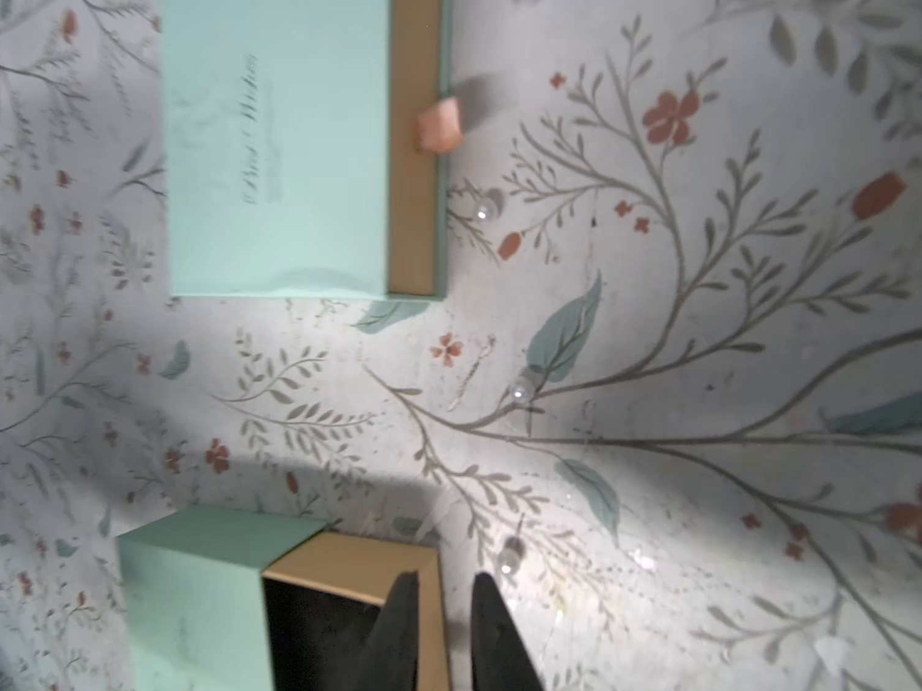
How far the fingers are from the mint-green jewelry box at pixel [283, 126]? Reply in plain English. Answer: From the fingertips, the distance to the mint-green jewelry box at pixel [283, 126] comes to 12.5 centimetres.
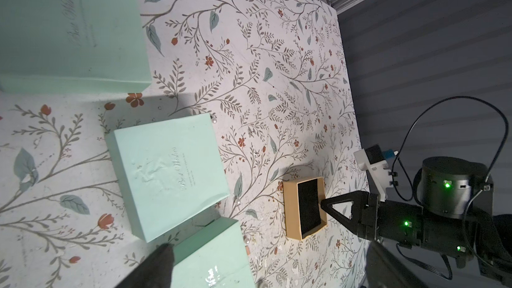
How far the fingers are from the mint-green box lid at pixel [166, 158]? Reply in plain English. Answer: From the fingertips, the distance to the mint-green box lid at pixel [166, 158] comes to 14.1 centimetres.
